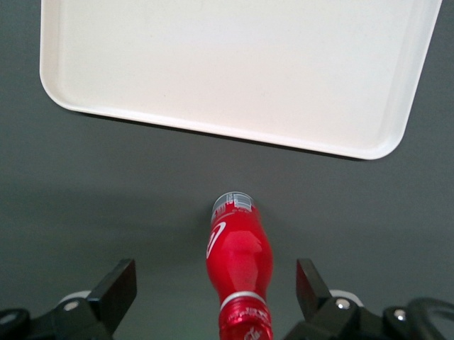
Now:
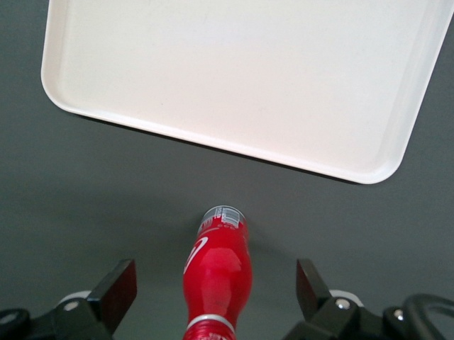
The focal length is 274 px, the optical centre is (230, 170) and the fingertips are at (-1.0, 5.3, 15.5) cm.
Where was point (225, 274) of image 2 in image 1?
[248, 254]
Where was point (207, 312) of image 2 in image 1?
[238, 290]
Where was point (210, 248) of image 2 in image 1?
[229, 232]
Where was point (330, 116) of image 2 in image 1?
[332, 95]
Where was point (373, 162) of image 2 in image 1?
[376, 138]
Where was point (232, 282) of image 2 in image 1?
[256, 260]
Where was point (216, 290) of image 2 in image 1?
[242, 269]
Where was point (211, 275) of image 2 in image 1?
[235, 257]
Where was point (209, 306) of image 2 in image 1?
[239, 284]
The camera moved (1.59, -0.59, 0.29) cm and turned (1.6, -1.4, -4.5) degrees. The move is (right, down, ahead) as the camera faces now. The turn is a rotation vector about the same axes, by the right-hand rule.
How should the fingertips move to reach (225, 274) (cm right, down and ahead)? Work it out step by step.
In image 1: (248, 254)
Lens distortion: small
Without the rotation = (248, 254) rotated by (-1.6, 1.4, 4.5) degrees = (248, 264)
Disparity in x = 248 - 225 = 23 px
Pixels from centre = 248 - 230 = 18 px
Depth = (focal length · move right - pixels from centre · move ahead) / disparity = (274 · 1.59 - 18 · 0.29) / 23 = (435.66 - 5.22) / 23 = 430.44 / 23 = 18.7 cm
Right of the camera = (x - centre x) · depth / focal length = (225 - 230) · 18.7 / 274 = -0.3 cm
Down from the camera = (y - centre y) · depth / focal length = (274 - 170) · 18.7 / 274 = 7.1 cm
From the fingertips = (right, down, depth) - fingertips = (-0.3, 7.1, 18.7) - (-1.0, 5.3, 15.5) = (0.7, 1.8, 3.2) cm
Would closing now pinch that exact spot? no
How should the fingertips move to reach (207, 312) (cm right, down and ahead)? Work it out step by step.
In image 1: (238, 290)
Lens distortion: small
Without the rotation = (238, 290) rotated by (-1.6, 1.4, 4.5) degrees = (235, 300)
Disparity in x = 235 - 207 = 28 px
Pixels from centre = 235 - 230 = 5 px
Depth = (focal length · move right - pixels from centre · move ahead) / disparity = (274 · 1.59 - 5 · 0.29) / 28 = (435.66 - 1.45) / 28 = 434.21 / 28 = 15.5 cm
Right of the camera = (x - centre x) · depth / focal length = (207 - 230) · 15.5 / 274 = -1.3 cm
Down from the camera = (y - centre y) · depth / focal length = (312 - 170) · 15.5 / 274 = 8.0 cm
From the fingertips = (right, down, depth) - fingertips = (-1.3, 8.0, 15.5) - (-1.0, 5.3, 15.5) = (-0.3, 2.7, 0.0) cm
Would closing now pinch that exact spot? no
